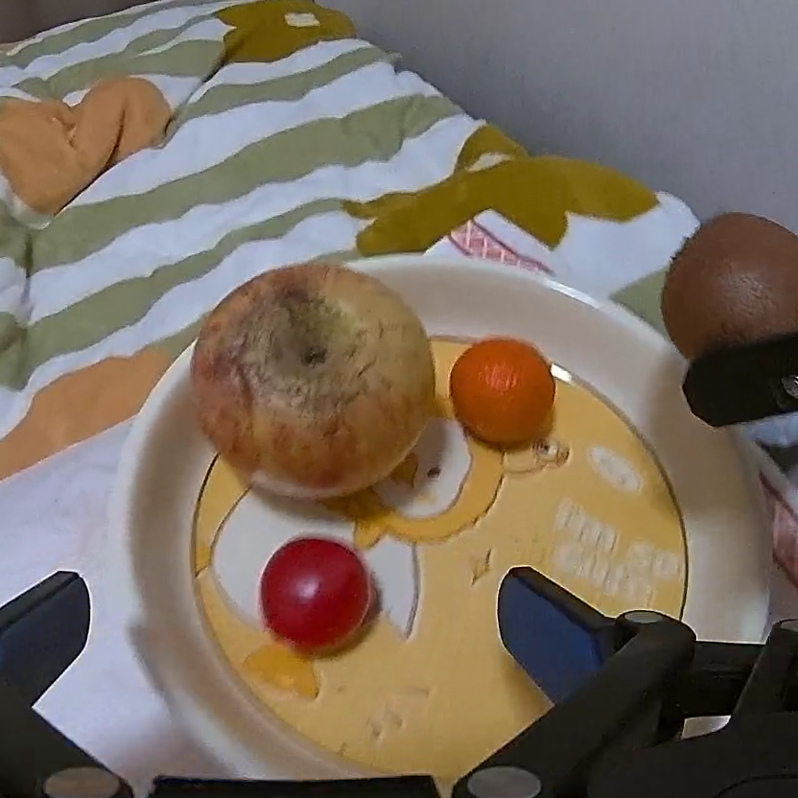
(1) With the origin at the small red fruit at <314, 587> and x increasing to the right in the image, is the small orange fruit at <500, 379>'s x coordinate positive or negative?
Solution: positive
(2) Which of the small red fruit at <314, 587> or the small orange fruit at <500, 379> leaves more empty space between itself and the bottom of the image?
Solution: the small orange fruit
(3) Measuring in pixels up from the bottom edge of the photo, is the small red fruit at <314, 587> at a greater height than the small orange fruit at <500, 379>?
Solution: no
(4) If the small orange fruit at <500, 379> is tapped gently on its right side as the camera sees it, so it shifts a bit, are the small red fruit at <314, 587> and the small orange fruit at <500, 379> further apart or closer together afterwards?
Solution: closer together
